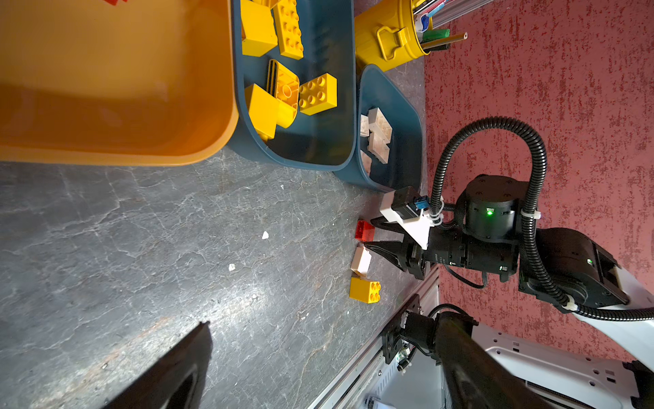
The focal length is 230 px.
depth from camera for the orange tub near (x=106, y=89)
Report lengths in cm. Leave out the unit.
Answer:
16.3
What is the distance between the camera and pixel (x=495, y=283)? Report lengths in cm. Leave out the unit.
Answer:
69.2
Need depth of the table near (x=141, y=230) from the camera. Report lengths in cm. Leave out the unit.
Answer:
18.2
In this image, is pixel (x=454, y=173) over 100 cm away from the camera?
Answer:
No
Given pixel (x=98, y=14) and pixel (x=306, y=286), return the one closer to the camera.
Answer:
pixel (x=98, y=14)
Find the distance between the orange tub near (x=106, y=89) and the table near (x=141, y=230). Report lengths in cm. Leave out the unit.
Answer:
9.9
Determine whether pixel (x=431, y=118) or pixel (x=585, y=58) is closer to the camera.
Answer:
pixel (x=585, y=58)
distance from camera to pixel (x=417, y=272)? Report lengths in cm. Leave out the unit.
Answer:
35.3
